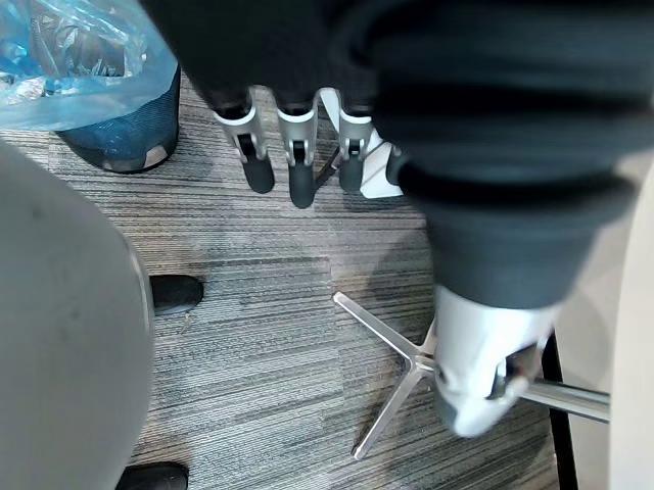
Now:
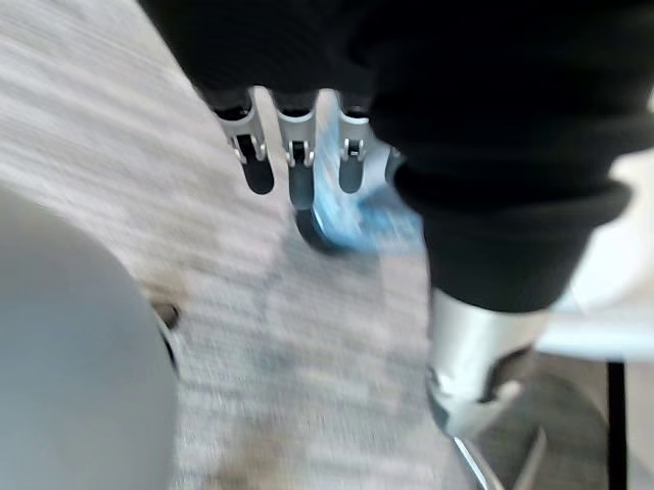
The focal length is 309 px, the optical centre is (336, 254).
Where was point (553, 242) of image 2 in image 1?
on the gripper
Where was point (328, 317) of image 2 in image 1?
[176, 259]
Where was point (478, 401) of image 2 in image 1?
on the gripper
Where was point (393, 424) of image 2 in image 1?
[296, 346]
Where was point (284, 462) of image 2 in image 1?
[167, 427]
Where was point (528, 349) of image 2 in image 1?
on the gripper
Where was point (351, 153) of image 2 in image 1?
on the gripper
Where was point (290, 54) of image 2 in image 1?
on the gripper
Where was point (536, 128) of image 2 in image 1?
on the gripper
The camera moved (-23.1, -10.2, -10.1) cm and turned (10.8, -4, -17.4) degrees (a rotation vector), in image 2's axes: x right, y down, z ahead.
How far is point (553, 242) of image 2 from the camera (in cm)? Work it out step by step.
In image 1: it moves with the camera, so can't triangulate
Depth: about 5.2 cm
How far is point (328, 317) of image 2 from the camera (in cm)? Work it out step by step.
In image 1: (176, 259)
Lens distortion: small
Without the rotation = (176, 259) rotated by (-10.8, 4, 17.4) degrees = (198, 272)
Disparity in x = 198 - 328 = -130 px
Pixels from centre = 198 - 336 = -138 px
Depth = (focal length * move right - pixels from centre * move ahead) / disparity = (309 * (-23.1) - (-138) * (-10.1)) / (-130) = (-7137.9 - 1393.8) / (-130) = -8531.7 / (-130) = 65.6 cm
